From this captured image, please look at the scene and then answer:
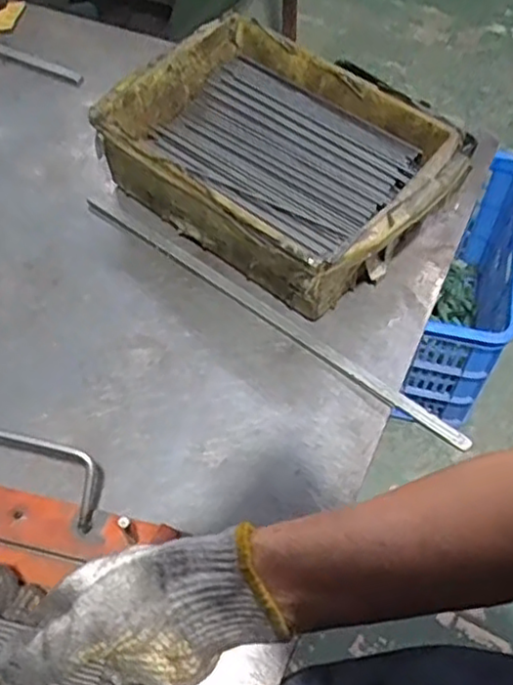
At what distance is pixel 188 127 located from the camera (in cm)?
58.5

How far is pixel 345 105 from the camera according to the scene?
565 millimetres

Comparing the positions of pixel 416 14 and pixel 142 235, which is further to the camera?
pixel 416 14

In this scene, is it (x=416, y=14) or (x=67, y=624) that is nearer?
(x=67, y=624)

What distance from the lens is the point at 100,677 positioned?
1.134 ft

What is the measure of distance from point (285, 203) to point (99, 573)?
30.8 centimetres

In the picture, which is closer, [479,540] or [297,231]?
[479,540]

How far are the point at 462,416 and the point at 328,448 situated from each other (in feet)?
2.645

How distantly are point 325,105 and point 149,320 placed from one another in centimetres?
23.2

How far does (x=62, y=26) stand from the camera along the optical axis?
723 millimetres

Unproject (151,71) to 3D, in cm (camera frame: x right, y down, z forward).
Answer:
(-8.5, -22.1, 57.0)

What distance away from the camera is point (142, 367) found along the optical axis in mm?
501

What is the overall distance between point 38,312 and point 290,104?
0.266 meters

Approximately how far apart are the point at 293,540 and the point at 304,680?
0.797ft

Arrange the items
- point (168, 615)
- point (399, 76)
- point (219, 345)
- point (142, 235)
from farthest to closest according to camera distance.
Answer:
point (399, 76), point (142, 235), point (219, 345), point (168, 615)

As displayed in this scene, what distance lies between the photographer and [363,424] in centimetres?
47.9

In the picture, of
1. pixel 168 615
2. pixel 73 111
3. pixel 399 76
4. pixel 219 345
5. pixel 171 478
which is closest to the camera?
pixel 168 615

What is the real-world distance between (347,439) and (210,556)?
0.543 ft

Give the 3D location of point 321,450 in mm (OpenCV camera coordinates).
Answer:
(45, 74, 469)

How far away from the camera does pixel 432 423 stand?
1.542 ft

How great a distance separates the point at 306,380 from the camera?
0.496 metres

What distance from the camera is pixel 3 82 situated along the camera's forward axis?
0.683 metres

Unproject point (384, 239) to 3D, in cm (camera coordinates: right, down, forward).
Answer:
(8.8, -7.0, 47.2)
